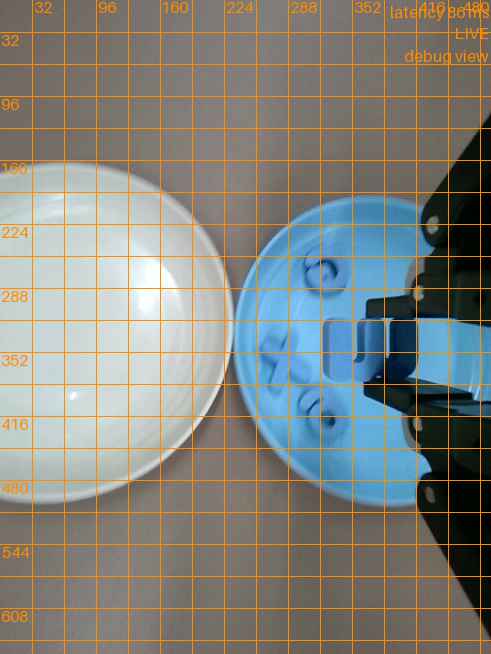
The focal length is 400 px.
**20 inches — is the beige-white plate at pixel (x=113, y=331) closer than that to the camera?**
Yes

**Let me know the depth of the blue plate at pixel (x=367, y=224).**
About 10.9 inches

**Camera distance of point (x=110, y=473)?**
About 8.8 inches

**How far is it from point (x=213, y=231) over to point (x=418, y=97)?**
About 8.2 inches

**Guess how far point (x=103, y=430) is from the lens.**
About 9.4 inches

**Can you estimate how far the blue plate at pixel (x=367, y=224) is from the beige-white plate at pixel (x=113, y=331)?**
About 7.4 inches

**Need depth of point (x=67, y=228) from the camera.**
About 10.1 inches

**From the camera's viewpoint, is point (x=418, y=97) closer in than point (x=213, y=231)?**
No

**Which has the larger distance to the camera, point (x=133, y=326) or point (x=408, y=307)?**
Point (x=133, y=326)

